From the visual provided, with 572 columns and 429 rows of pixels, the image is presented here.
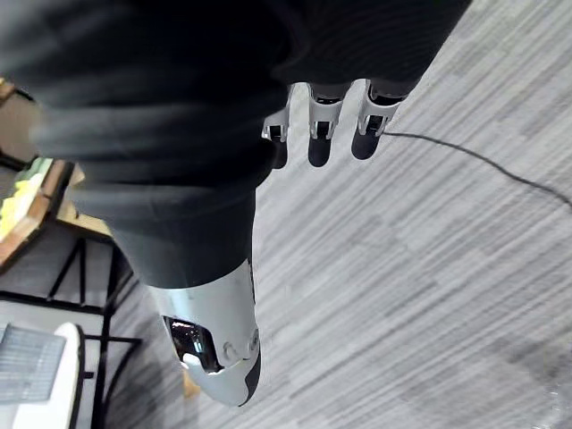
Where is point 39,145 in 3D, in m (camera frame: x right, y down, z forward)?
(-0.043, -0.014, 0.048)

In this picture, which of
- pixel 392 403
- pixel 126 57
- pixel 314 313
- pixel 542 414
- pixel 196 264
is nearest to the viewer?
pixel 126 57

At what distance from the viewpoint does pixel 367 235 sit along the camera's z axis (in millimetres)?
768

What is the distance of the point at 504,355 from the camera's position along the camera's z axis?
48.1 centimetres

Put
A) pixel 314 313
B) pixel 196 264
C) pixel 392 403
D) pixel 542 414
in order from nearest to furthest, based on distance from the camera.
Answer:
1. pixel 196 264
2. pixel 542 414
3. pixel 392 403
4. pixel 314 313

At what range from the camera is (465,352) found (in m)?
0.523

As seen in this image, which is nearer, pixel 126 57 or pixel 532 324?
pixel 126 57

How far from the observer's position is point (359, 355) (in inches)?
25.97

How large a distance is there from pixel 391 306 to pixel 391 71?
0.676m

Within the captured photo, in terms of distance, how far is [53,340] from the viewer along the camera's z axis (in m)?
1.045

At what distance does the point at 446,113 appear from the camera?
735 millimetres

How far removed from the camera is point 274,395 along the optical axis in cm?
78.4

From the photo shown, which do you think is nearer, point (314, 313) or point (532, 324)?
point (532, 324)

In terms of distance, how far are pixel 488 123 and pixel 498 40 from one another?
0.265m

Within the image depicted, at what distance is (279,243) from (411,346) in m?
0.556

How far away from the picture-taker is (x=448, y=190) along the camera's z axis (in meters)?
0.659

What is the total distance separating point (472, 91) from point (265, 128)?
2.745 ft

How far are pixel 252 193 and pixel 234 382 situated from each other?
0.272ft

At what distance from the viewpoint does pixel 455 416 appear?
497 mm

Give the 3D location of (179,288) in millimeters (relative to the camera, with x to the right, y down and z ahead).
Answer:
(-26, 17, 70)

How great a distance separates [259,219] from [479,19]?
3.175ft

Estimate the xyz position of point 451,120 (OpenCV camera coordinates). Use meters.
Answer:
(0.461, -0.278, 0.717)

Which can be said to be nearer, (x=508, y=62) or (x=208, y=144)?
(x=208, y=144)
